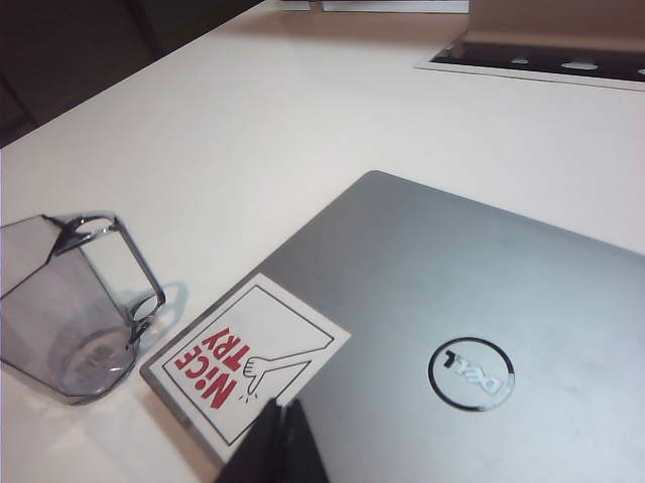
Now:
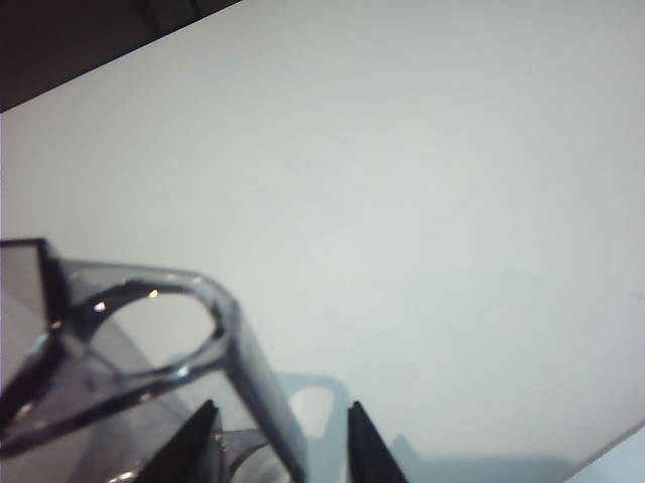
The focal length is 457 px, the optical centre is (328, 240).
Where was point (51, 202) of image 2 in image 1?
out of view
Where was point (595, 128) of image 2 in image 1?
[297, 154]
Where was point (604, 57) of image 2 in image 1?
[305, 118]
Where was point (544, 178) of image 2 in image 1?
[273, 182]
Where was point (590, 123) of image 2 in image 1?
[295, 152]
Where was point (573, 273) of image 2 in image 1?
[281, 217]
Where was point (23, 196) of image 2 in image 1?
out of view
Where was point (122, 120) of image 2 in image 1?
[2, 202]
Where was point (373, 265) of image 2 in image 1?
[193, 239]
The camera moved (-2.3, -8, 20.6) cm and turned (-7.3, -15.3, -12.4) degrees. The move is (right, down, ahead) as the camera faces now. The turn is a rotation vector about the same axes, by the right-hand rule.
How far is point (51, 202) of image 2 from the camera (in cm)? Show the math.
Match in image 1: out of view, so can't triangulate
Estimated depth ≈ 35.1 cm
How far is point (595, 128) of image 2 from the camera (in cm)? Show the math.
Match in image 1: (297, 154)
Lens distortion: small
Without the rotation = (297, 154) rotated by (7.3, 15.3, 12.4) degrees = (448, 98)
Disparity in x = 448 − 595 = -147 px
Pixels from centre = 448 − 328 = 120 px
Depth = (focal length × move right − pixels from centre × move ahead) / disparity = (457 × (-2.3) − 120 × 20.6) / (-147) = (-1051.1 − 2472) / (-147) = -3523.1 / (-147) = 24.0 cm
